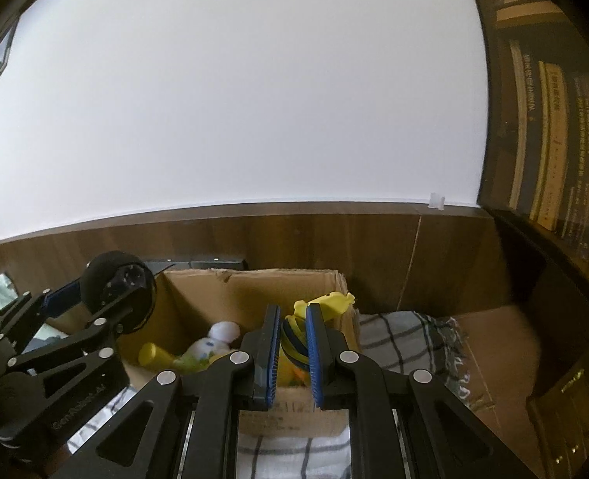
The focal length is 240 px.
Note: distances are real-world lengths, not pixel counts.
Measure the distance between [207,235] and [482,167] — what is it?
1.451 feet

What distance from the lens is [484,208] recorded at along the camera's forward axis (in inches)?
11.82

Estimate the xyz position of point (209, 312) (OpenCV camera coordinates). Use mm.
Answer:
(-117, 100, 305)

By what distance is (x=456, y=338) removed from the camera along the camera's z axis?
12.36 inches

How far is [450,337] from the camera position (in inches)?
12.26

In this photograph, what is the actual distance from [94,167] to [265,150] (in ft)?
1.045

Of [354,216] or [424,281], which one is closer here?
[354,216]

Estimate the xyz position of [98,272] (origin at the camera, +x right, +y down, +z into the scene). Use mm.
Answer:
(-130, 20, 119)

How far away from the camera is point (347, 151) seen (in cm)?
29.7

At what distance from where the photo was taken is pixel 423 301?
0.358 meters

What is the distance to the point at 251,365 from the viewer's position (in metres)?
0.070

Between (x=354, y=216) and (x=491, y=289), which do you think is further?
(x=491, y=289)

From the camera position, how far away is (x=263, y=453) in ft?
0.629

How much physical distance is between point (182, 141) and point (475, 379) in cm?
57.3

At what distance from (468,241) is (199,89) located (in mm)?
447

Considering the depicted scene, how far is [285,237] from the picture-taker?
0.312 metres

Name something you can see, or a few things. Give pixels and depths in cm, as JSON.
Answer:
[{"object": "woven checked cloth", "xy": [397, 333], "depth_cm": 33.1}]

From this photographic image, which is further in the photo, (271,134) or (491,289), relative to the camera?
(491,289)
